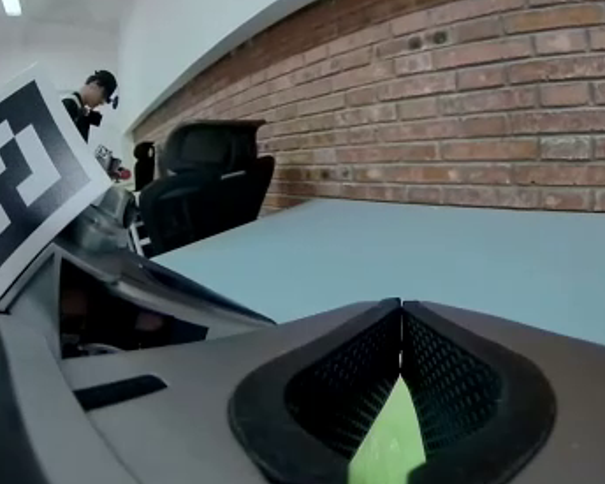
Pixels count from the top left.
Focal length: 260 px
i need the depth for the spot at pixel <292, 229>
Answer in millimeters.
689 mm.
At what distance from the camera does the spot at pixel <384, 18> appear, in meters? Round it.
0.52 m.
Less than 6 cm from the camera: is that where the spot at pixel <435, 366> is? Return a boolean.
False
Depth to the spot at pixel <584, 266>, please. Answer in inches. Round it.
10 in.
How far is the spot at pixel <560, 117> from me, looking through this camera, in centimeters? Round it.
32 cm.
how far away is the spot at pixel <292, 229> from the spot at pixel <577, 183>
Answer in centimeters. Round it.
67 cm.
